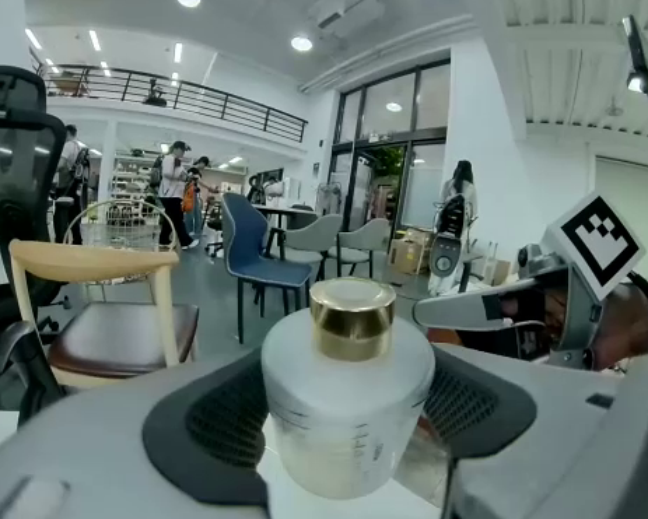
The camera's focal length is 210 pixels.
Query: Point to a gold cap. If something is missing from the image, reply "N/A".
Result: (351, 316)
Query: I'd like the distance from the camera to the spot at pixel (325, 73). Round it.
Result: 4.4 m
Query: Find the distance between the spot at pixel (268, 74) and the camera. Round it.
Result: 4.7 m
